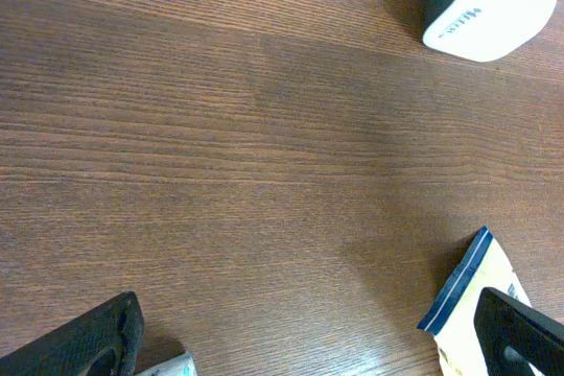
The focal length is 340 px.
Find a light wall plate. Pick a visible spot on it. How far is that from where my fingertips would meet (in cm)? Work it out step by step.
Where the fingertips would meet: at (307, 308), depth ~ 9.5 cm
Light wall plate: at (478, 29), depth ~ 26.7 cm
Ahead = object depth - fingertip depth = 26.7 - 9.5 = 17.2 cm
Right of the fingertips ~ 13.4 cm
Down from the fingertips ~ -16.0 cm
Total distance = sqrt(ahead**2 + right**2 + down**2) = sqrt(17.2**2 + 13.4**2 + (-16.0)**2) = 27.0 cm
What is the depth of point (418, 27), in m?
0.291
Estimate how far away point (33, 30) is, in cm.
18.6
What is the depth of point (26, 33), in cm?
18.5
